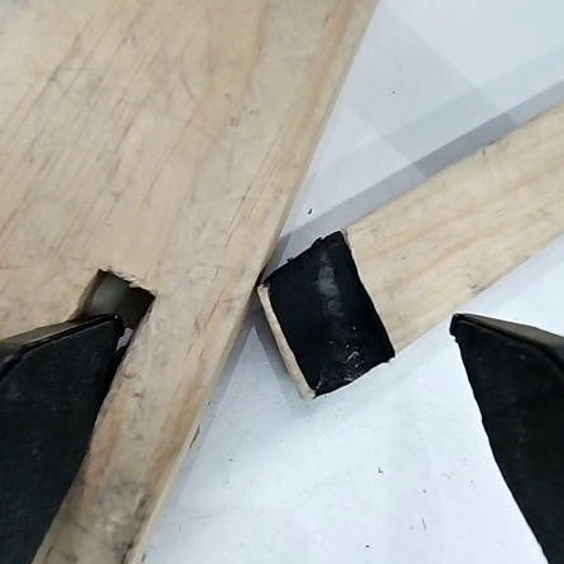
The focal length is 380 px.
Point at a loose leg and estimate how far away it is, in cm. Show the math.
Position in the image: (326, 311)
Endpoints: (468, 157), (527, 257)
Size in the image = sqrt((527 - 468)^2 + (257 - 157)^2) = 116 px
Actual size ≈ 3.3 cm
Depth = focal length * actual size / size in the image = 380 * 3.3 / 116 = 10.8 cm
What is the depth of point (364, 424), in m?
0.118
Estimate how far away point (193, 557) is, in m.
0.105
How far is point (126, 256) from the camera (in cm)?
9.1
